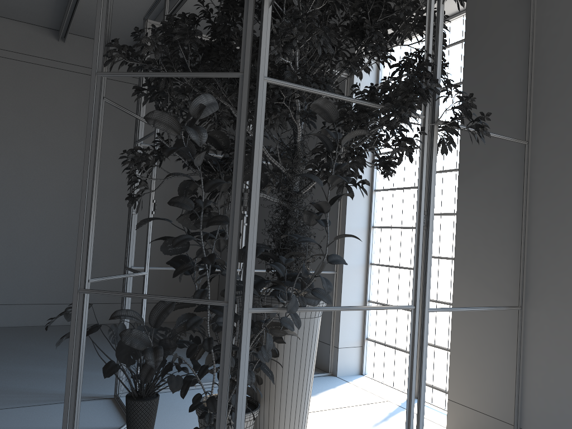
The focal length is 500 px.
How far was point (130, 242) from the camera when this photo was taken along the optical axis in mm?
4436

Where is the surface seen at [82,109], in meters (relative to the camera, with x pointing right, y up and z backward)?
(-3.06, 1.58, -7.45)

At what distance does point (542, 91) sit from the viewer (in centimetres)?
338

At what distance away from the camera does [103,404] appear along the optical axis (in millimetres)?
4164

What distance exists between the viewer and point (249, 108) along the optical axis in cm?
295

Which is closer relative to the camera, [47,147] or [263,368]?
[263,368]

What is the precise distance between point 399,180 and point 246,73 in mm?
3328

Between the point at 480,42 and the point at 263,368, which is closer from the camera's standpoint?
the point at 263,368

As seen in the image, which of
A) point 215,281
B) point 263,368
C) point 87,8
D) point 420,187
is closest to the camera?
point 420,187

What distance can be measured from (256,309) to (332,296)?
11.1 feet

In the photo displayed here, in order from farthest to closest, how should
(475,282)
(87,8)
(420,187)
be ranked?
(87,8), (475,282), (420,187)

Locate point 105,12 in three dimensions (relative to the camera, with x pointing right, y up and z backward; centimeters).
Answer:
(-92, 103, -253)

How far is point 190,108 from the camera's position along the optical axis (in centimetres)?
217

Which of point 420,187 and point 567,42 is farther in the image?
point 567,42

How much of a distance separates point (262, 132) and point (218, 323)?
1061 mm

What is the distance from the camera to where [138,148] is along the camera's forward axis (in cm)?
317

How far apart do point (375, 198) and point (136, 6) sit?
391 centimetres

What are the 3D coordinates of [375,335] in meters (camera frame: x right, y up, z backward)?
(0.99, -1.35, -5.50)

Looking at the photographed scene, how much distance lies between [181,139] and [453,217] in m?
3.10

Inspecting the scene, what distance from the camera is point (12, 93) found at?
699 cm

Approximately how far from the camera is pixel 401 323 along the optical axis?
517 centimetres

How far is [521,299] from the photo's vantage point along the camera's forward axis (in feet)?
11.0

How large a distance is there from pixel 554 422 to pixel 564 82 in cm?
219
